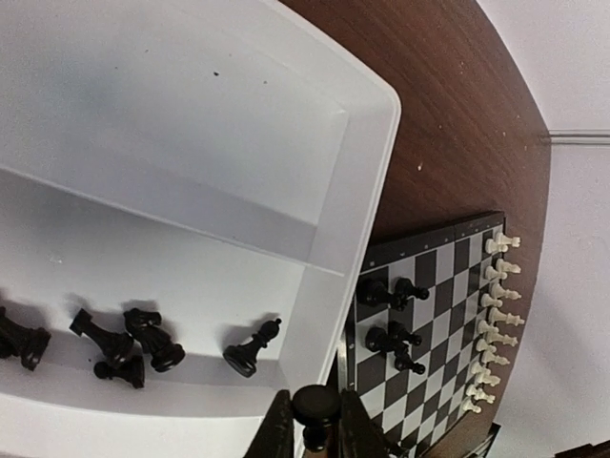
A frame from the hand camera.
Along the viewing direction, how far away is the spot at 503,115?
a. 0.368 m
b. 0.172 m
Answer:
a
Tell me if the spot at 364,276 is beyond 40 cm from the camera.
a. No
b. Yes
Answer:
a
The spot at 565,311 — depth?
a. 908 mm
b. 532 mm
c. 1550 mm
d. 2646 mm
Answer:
b
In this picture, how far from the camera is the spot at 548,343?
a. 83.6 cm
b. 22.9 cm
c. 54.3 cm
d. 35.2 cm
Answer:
c
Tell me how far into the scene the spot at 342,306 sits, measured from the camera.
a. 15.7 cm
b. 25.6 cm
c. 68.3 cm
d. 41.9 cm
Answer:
a
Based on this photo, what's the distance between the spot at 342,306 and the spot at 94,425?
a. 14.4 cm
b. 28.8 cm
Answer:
a
